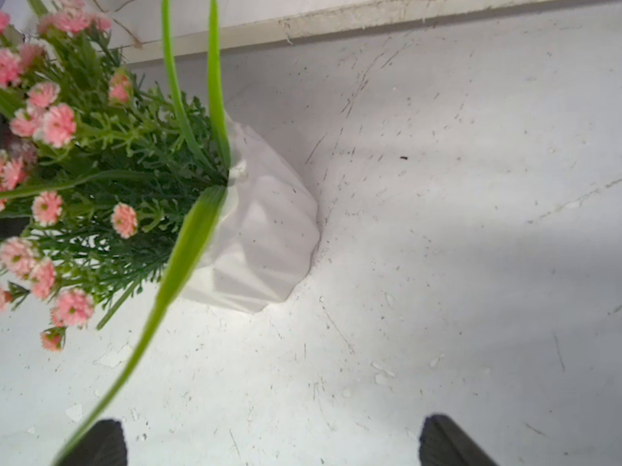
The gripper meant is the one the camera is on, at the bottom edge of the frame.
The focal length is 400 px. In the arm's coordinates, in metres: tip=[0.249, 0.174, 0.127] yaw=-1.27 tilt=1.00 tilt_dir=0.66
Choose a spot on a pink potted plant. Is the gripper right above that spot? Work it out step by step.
Pink potted plant: pixel (136, 185)
Spot straight below the gripper: (385, 430)
Gap right in the image ≈ -0.040 m
Gap up in the image ≈ 0.067 m
Image right, in the arm's axes = (cos(yaw), sin(yaw)) = (cos(-1.27), sin(-1.27)) = (0.296, -0.955)
Image up, in the arm's axes = (-sin(yaw), cos(yaw)) = (0.955, 0.296)
Move = gap right × image right + gap up × image up = -0.040 × (0.296, -0.955) + 0.067 × (0.955, 0.296) = (0.052, 0.058) m
Target = tip + move = (0.249, 0.174) + (0.052, 0.058) = (0.301, 0.232) m
Distance to move = √(0.052² + 0.058²) = 0.078 m
Lined up (within 0.02 m)? 0.078 ≥ 0.02, so no
